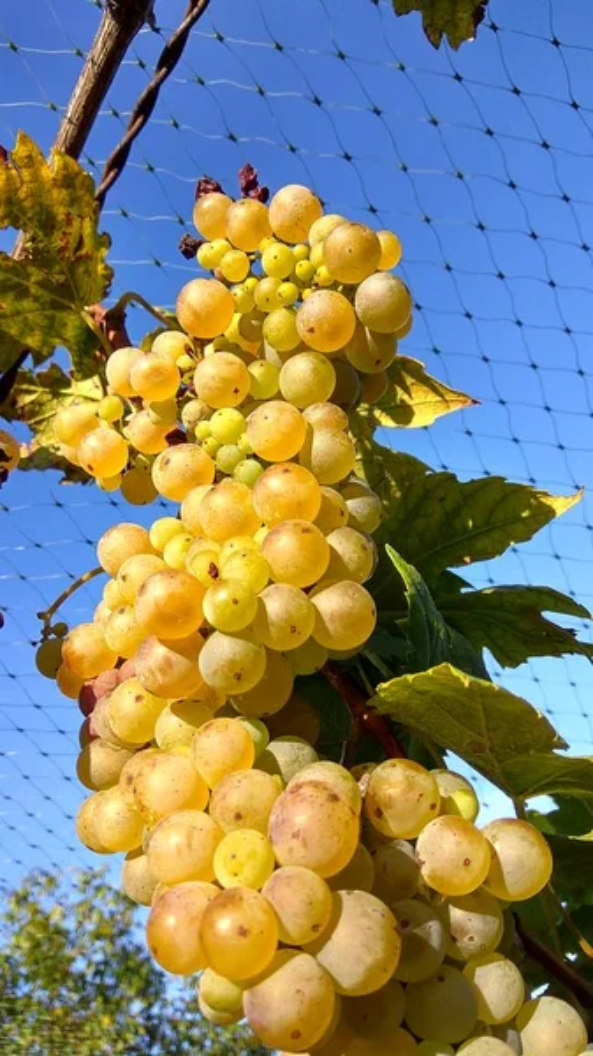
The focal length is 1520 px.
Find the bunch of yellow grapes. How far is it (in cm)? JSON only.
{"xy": [252, 351], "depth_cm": 30.1}
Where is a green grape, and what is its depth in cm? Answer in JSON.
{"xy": [361, 938], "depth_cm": 22.4}
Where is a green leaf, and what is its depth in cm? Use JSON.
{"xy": [461, 518], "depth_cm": 31.9}
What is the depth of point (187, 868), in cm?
23.3
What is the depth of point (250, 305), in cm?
29.9
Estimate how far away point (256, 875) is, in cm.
23.0
